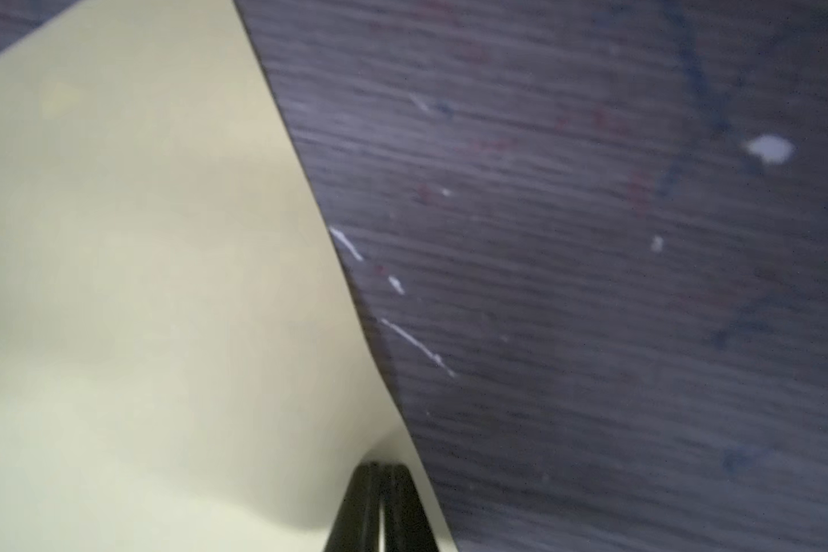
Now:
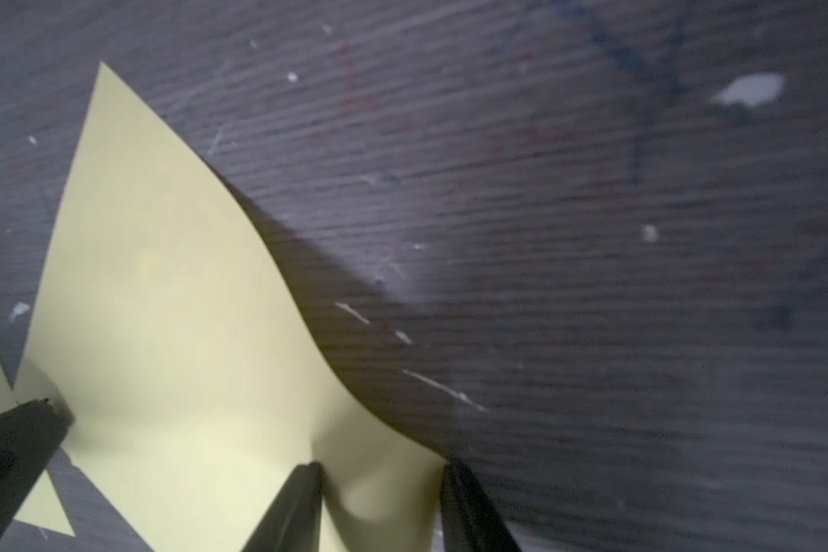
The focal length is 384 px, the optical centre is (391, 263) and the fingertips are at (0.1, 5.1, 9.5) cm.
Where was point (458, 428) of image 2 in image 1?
[421, 390]
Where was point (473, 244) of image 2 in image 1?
[503, 207]
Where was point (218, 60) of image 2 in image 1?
out of view
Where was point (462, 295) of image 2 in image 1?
[473, 255]
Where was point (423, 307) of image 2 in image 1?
[429, 258]
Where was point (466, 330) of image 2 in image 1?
[465, 292]
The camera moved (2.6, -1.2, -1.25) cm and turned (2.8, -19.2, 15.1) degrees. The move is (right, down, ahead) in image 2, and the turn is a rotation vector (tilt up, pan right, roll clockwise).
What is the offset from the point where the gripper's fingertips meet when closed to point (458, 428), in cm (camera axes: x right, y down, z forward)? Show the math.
In image 1: (421, 390)
Lens distortion: small
Corrected for the turn = (421, 390) rotated by (-2.8, 19.2, -15.1) degrees = (600, 394)
Shift in x = 600 - 458 = 142 px
Pixels from centre = 600 - 391 = 209 px
Depth = (focal length * move right - pixels from centre * move ahead) / shift = (384 * 2.6 - 209 * (-1.25)) / 142 = (998.4 - (-261.25)) / 142 = 1259.65 / 142 = 8.9 cm
Right of the camera ≈ 1.6 cm
Down from the camera ≈ 3.6 cm
Offset = (right, down, depth) - fingertips = (1.6, 3.6, 8.9) - (0.1, 5.1, 9.5) = (1.5, -1.5, -0.6) cm
Between the fingers? maybe
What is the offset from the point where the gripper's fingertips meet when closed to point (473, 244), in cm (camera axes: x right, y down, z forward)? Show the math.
In image 1: (503, 207)
Lens distortion: small
Corrected for the turn = (503, 207) rotated by (-2.8, 19.2, -15.1) degrees = (640, 168)
Shift in x = 640 - 473 = 167 px
Pixels from centre = 640 - 391 = 249 px
Depth = (focal length * move right - pixels from centre * move ahead) / shift = (384 * 2.6 - 249 * (-1.25)) / 167 = (998.4 - (-311.25)) / 167 = 1309.65 / 167 = 7.8 cm
Right of the camera = (x - centre x) * depth / focal length = (473 - 391) * 7.8 / 384 = 1.7 cm
Down from the camera = (y - centre y) * depth / focal length = (244 - 263) * 7.8 / 384 = -0.4 cm
Offset = (right, down, depth) - fingertips = (1.7, -0.4, 7.8) - (0.1, 5.1, 9.5) = (1.6, -5.5, -1.7) cm
Between the fingers? no
